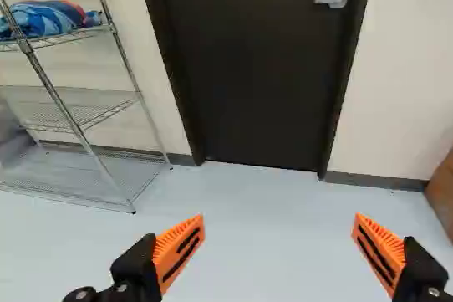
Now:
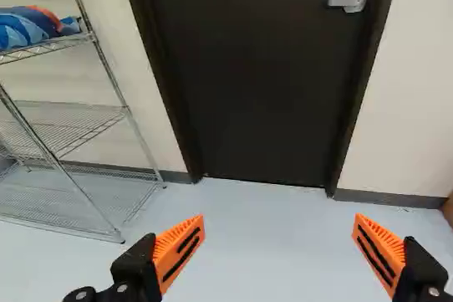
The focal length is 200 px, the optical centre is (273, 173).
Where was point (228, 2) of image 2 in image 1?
out of view
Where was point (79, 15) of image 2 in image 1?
[101, 9]
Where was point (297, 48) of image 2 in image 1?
[290, 40]
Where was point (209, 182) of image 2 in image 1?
[211, 165]
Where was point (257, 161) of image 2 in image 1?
[255, 146]
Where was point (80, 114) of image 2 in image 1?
[98, 98]
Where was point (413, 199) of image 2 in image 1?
[397, 182]
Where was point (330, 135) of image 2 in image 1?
[320, 120]
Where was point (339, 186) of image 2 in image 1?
[329, 169]
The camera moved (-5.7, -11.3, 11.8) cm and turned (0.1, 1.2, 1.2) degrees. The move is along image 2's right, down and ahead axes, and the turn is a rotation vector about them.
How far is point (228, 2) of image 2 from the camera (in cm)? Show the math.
Same point in image 1: out of view, so can't triangulate
Depth by eye ≈ 78.6 cm
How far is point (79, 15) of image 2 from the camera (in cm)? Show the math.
Same point in image 1: (101, 9)
Lens distortion: too large to triangulate
Depth by eye ≈ 80.0 cm
